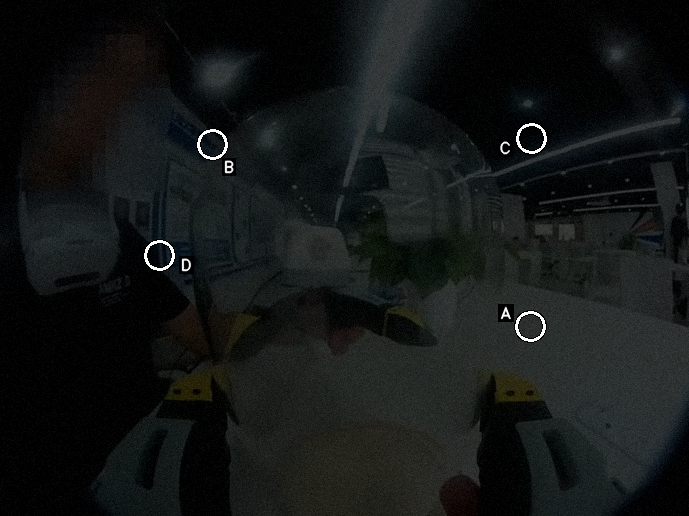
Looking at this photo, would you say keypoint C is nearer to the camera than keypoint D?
no
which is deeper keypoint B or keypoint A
keypoint B
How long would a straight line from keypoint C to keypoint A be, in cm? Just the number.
346
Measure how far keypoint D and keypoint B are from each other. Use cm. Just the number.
163
